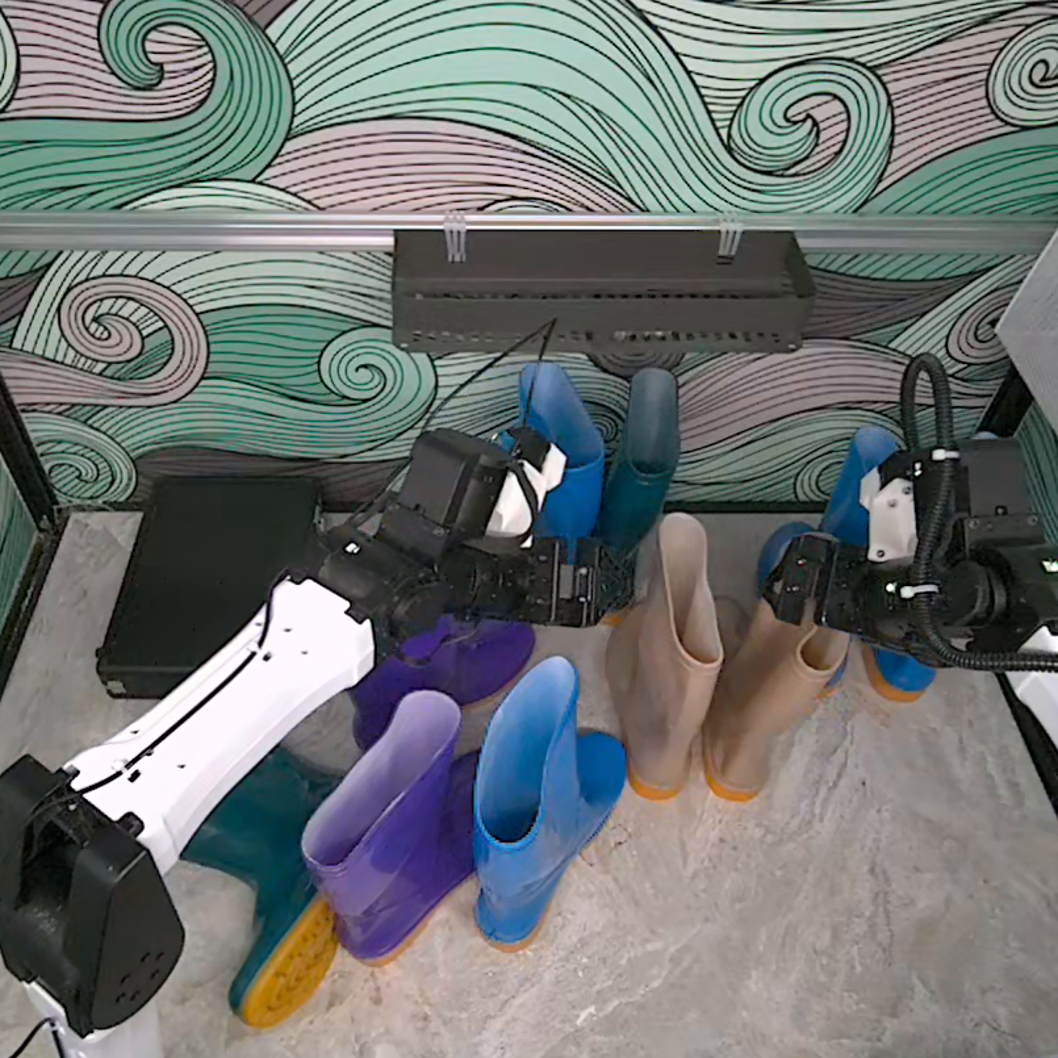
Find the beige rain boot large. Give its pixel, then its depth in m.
(660, 686), 0.815 m
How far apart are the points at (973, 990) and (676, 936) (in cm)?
26.1
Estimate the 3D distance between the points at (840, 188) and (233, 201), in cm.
60.8
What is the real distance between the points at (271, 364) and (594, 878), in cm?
67.5
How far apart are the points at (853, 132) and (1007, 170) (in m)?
0.167
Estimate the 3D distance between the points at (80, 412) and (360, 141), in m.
0.492
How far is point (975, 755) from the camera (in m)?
1.008
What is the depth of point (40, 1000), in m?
0.525
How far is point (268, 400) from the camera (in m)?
1.167
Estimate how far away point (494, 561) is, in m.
0.685
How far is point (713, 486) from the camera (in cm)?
125.4
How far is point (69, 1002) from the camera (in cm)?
47.6
